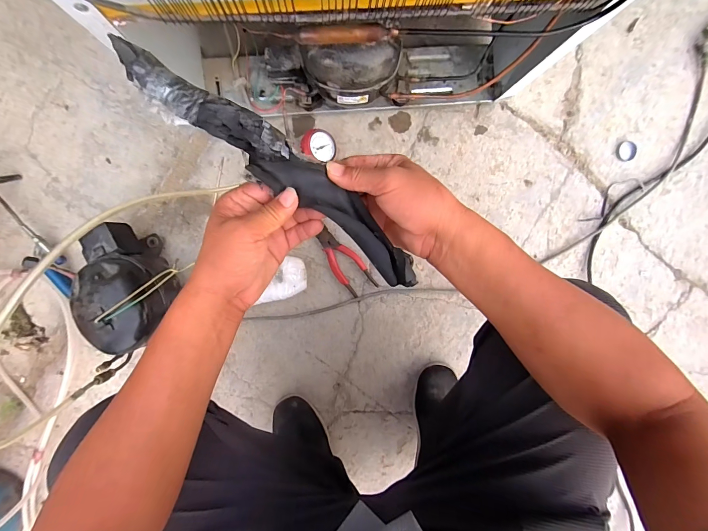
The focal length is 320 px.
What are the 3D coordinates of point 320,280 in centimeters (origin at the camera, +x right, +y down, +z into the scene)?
(-6.8, 3.0, 65.3)

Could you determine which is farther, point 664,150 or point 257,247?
point 664,150

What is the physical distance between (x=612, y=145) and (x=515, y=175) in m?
0.215

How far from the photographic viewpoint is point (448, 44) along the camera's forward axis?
61.4 cm

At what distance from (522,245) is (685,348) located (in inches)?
17.43

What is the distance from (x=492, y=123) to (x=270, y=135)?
55.0 centimetres

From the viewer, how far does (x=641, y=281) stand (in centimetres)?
69.7

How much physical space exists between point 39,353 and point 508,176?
99.8 cm

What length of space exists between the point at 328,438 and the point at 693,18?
1.159m

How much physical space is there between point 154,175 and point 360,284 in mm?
448

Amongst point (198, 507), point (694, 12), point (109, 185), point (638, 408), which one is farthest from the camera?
point (694, 12)

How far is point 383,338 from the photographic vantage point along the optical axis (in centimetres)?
67.2

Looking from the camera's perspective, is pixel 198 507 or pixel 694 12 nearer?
pixel 198 507

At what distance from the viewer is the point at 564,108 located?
66.2 cm

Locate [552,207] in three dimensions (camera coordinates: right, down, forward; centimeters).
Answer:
(41.4, -12.1, 67.4)

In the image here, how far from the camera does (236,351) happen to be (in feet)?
2.143

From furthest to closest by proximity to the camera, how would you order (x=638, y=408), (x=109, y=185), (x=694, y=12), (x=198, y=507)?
1. (x=694, y=12)
2. (x=109, y=185)
3. (x=198, y=507)
4. (x=638, y=408)

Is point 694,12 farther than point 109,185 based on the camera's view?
Yes

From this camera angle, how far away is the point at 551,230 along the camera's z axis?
0.678 metres

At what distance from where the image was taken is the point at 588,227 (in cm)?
67.6

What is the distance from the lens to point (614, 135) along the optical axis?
26.70 inches

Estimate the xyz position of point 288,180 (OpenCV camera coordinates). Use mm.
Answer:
(-63, -82, 311)

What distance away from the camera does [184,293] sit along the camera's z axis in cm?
28.2
